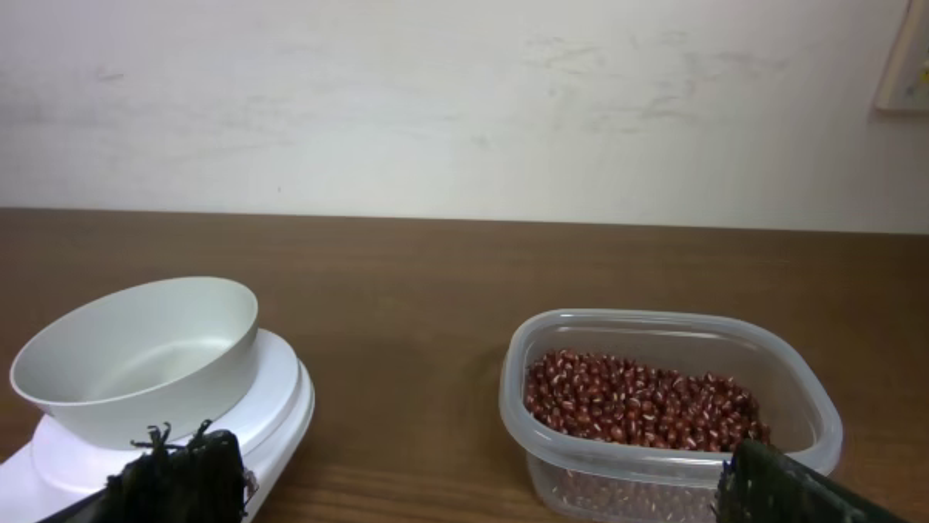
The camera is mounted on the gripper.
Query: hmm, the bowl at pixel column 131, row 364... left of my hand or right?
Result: left
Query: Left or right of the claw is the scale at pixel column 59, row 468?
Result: left
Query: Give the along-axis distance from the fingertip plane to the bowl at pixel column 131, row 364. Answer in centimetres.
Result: 19.6
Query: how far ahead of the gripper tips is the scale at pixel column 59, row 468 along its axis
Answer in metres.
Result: 0.124
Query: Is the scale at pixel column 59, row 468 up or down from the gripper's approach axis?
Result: down
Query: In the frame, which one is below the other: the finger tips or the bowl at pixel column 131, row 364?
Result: the finger tips
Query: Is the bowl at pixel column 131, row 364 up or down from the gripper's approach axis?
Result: down
